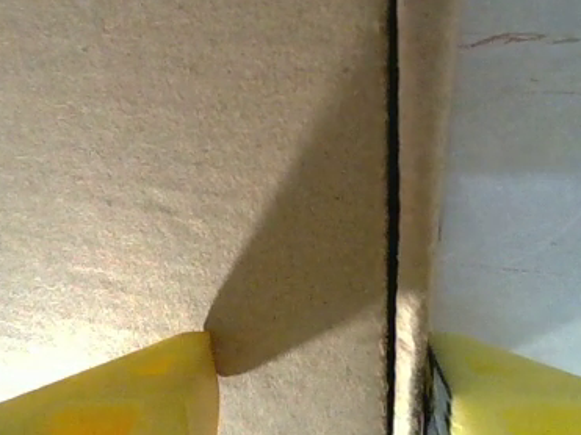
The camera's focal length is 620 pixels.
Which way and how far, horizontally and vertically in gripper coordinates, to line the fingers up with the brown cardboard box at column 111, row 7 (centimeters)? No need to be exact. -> Left: 4 centimeters, then up: 4 centimeters
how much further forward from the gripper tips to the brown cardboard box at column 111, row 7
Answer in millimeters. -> 42 millimeters
